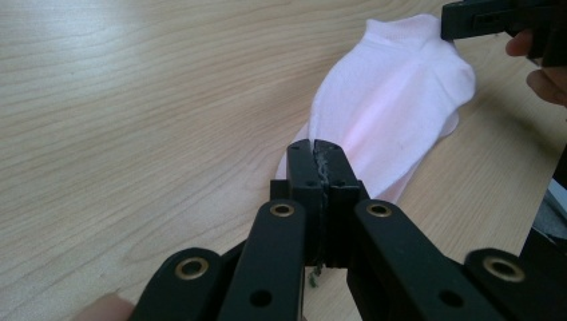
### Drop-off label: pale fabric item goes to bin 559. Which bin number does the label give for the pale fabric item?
The label gives bin 559.

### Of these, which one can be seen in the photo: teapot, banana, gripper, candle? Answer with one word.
Gripper

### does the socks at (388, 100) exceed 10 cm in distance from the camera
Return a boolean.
true

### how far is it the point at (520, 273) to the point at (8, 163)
about 16.6 cm

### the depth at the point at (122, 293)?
about 10.4 cm

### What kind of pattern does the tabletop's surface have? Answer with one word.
Woodgrain

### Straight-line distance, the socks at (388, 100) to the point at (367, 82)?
about 1.8 cm

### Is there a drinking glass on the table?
No, there isn't one.

